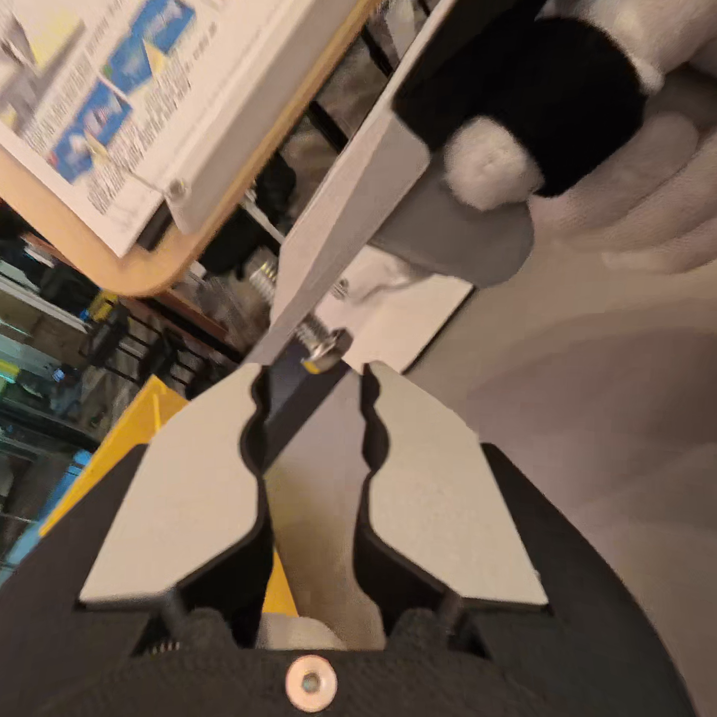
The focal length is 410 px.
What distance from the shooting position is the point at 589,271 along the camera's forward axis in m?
0.245

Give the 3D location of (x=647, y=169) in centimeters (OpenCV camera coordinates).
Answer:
(7.2, -4.7, 11.9)

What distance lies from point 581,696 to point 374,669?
0.027 m

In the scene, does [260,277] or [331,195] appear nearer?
[331,195]

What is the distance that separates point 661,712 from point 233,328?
2743 millimetres

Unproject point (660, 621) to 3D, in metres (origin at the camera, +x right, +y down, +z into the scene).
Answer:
(0.105, 0.093, 0.146)

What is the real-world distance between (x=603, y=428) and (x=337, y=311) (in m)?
0.252

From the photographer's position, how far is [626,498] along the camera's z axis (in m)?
0.174

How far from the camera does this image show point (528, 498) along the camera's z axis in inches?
3.17

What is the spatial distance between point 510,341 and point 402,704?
23.0 cm

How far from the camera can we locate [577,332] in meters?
0.229

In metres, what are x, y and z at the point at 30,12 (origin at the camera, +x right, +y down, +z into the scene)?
(-0.213, -0.221, 0.264)

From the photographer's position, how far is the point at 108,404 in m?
3.932

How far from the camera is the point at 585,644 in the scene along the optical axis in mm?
56

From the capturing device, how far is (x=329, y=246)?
0.108 m

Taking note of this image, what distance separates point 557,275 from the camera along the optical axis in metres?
0.257

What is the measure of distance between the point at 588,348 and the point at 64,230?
0.315 metres

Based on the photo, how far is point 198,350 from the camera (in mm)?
2632

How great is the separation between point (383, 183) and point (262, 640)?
0.157 meters
